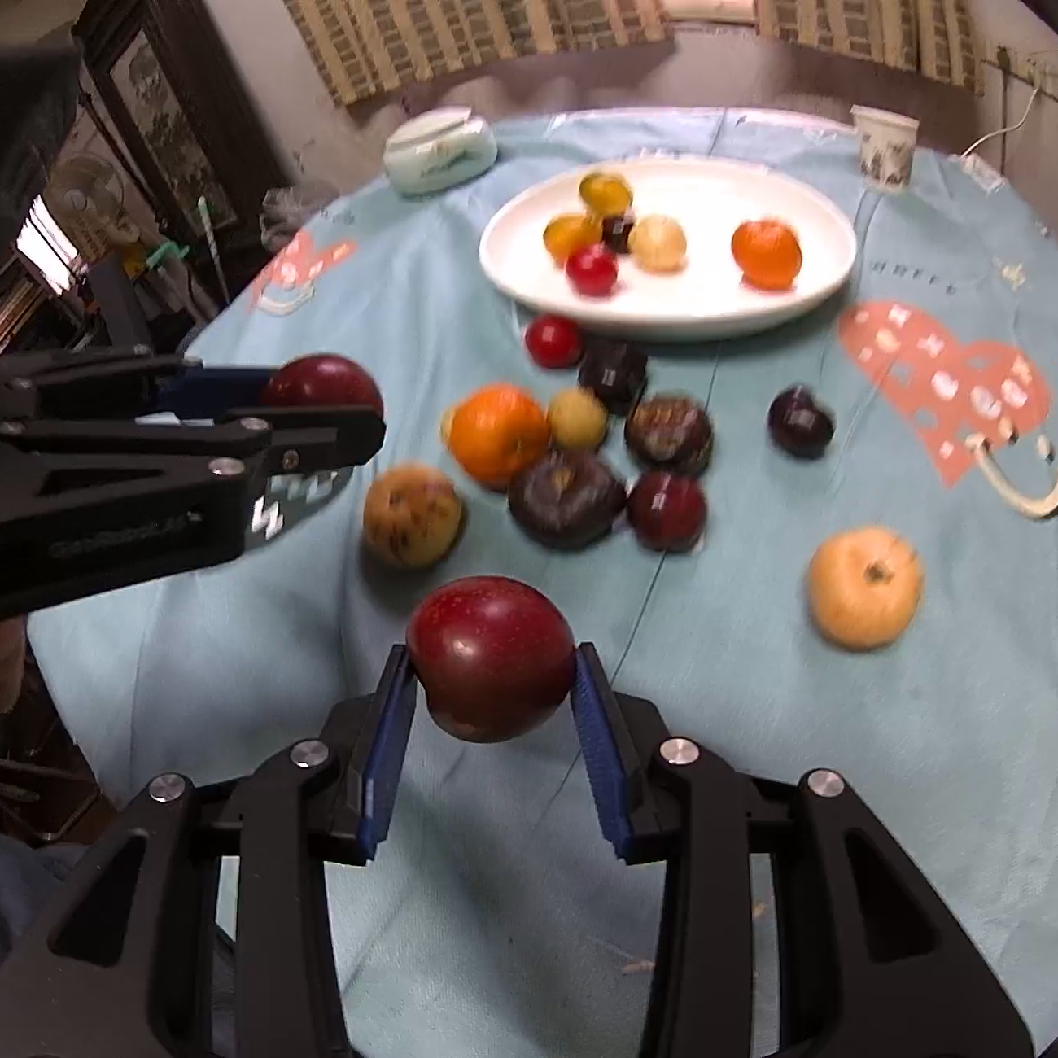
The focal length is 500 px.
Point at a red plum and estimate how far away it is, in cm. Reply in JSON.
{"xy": [491, 656], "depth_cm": 10.1}
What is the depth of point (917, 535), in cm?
15.6
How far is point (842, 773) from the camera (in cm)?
12.7
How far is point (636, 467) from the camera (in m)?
0.216
